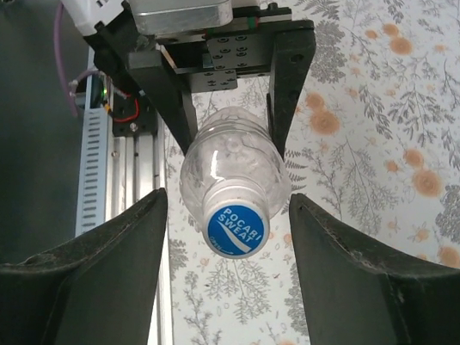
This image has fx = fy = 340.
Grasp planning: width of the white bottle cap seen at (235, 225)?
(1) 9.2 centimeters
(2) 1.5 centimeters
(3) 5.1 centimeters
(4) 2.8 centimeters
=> (4)
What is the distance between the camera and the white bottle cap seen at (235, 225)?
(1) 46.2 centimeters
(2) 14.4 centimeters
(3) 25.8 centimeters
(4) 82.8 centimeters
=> (2)
